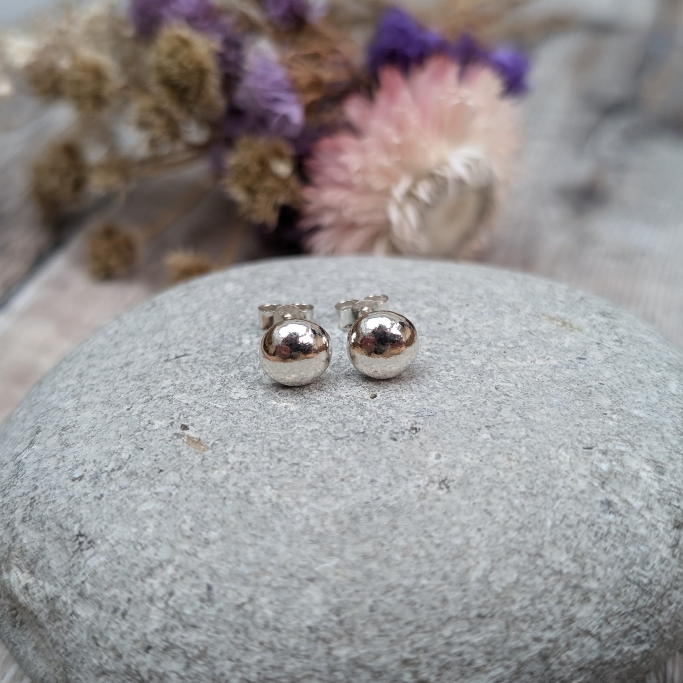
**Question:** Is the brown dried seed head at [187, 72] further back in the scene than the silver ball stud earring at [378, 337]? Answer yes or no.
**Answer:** yes

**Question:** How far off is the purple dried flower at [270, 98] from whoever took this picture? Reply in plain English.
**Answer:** Around 156 mm.

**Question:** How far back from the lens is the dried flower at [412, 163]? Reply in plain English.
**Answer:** Depth: 149 mm.

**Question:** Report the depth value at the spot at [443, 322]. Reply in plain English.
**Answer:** Close to 118 mm.

